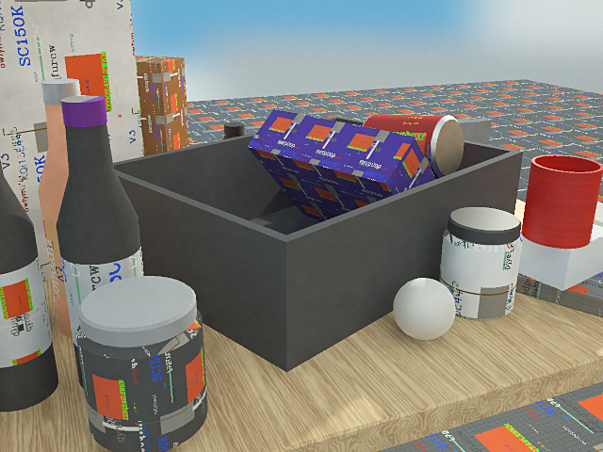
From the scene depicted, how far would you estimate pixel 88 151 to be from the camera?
0.443 metres

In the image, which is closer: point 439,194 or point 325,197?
point 439,194

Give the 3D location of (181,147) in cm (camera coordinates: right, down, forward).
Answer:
(-15.7, -10.3, 81.9)

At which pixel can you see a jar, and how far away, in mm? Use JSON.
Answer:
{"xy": [142, 363], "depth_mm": 404}

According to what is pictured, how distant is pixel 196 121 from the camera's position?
4374mm

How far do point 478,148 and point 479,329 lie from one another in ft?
0.902

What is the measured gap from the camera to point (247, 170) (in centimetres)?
83.3

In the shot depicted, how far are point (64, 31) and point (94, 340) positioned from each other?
1.216 feet

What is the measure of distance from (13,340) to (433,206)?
0.402 metres

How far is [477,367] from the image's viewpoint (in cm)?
53.9

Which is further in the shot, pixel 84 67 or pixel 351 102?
pixel 351 102

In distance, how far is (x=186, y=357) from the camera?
0.422 metres

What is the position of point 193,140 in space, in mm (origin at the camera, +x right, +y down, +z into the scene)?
(-666, -526, 3856)

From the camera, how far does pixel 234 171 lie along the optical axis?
0.816 metres

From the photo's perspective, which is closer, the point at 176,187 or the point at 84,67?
the point at 84,67

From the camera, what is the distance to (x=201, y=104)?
4975 mm

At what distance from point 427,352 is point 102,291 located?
0.288 m

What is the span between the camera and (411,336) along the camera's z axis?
1.881 ft

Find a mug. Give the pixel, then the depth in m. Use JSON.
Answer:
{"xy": [562, 201], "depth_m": 0.600}
